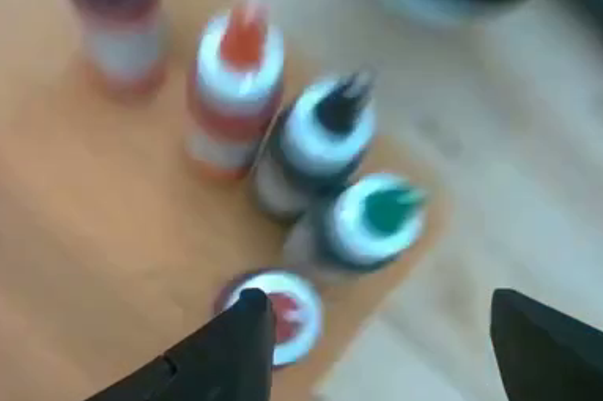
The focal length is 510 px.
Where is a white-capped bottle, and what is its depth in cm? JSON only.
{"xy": [325, 128], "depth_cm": 16.5}
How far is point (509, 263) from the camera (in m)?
0.29
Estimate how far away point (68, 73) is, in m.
0.24
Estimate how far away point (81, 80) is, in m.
0.24
